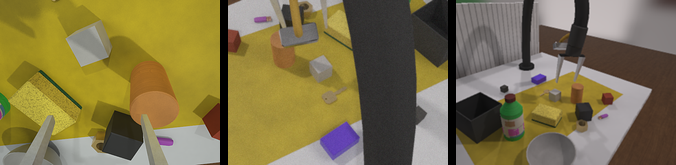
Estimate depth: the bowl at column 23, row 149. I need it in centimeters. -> ~29.7 cm.
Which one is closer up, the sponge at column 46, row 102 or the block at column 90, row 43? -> The block.
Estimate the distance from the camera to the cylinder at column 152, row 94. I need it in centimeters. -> ~14.7 cm.
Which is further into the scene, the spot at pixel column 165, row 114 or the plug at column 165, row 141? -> The plug at column 165, row 141.
